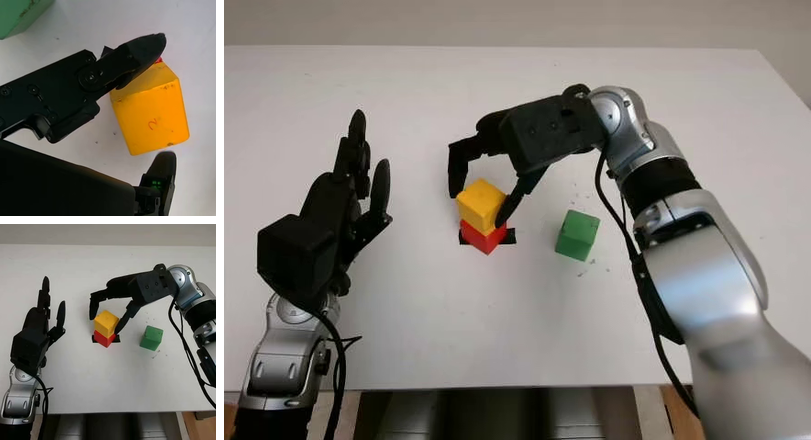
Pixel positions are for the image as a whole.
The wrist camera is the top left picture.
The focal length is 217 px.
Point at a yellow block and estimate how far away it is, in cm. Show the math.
Location: (152, 109)
Opposite edges: (117, 120), (182, 98)
Span in the image = sqrt((182 - 117)^2 + (120 - 98)^2) = 69 px
Real span: about 4.7 cm
Distance = focal length * real span / span in the image = 217 * 4.7 / 69 = 14.8 cm
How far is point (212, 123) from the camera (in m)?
0.267
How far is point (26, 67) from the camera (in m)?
0.225
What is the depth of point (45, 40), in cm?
21.1
